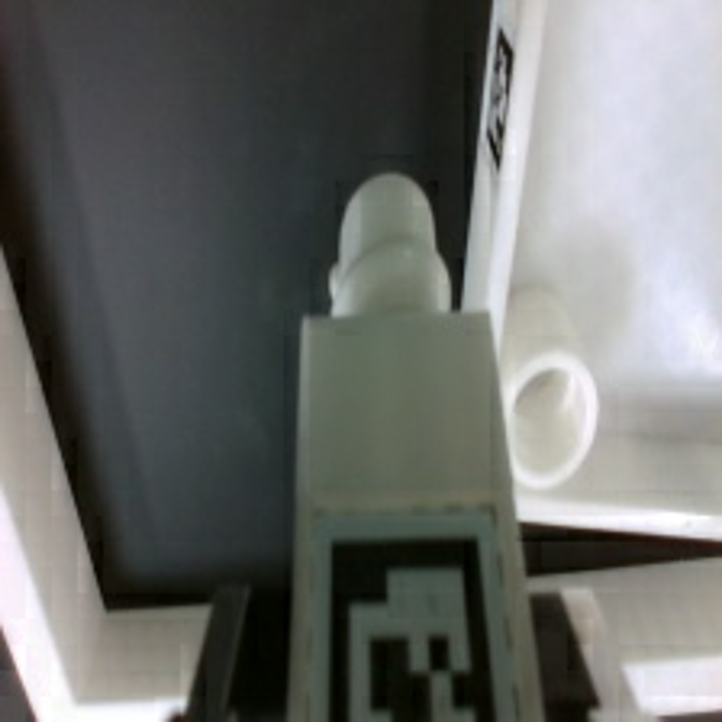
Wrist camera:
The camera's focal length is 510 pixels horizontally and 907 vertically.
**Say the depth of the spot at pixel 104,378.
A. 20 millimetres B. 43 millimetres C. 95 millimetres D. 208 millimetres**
D

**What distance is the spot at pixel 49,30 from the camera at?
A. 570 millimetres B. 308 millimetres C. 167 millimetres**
C

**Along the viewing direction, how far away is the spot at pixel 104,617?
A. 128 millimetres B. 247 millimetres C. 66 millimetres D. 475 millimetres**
B

